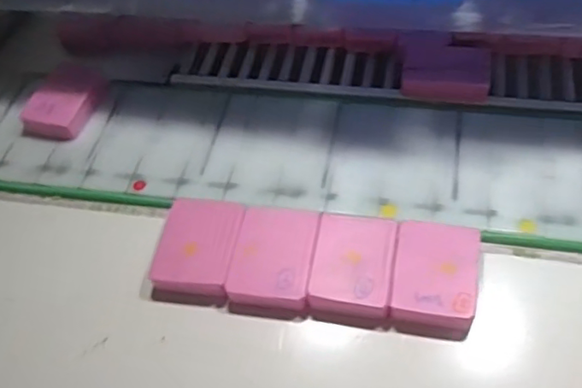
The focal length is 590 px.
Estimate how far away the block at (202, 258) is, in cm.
41.0
